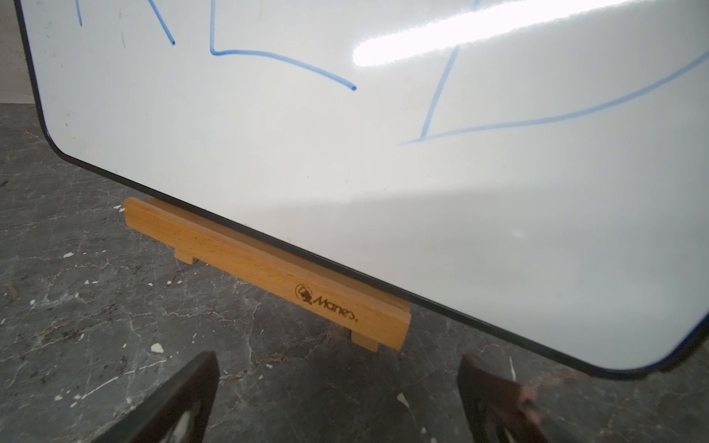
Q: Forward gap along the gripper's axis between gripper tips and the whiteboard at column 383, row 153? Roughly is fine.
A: 5 centimeters.
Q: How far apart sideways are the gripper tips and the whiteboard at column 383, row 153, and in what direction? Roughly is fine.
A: Close to 2 centimeters right.
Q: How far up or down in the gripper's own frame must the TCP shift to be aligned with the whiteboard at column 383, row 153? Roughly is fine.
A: It's 6 centimeters up in the gripper's frame.
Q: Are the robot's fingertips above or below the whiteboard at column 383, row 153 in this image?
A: In the image, the robot's fingertips are below the whiteboard at column 383, row 153.
